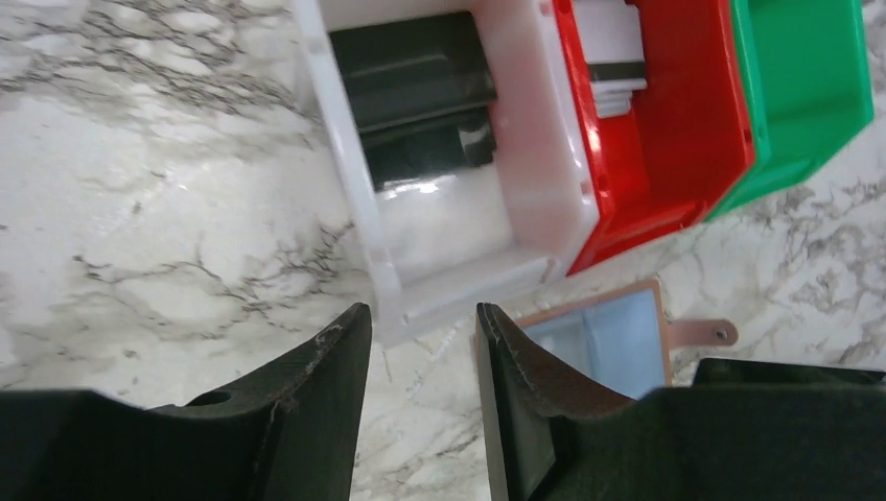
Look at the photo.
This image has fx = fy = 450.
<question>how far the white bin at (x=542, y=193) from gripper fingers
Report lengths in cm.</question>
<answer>13.5 cm.</answer>
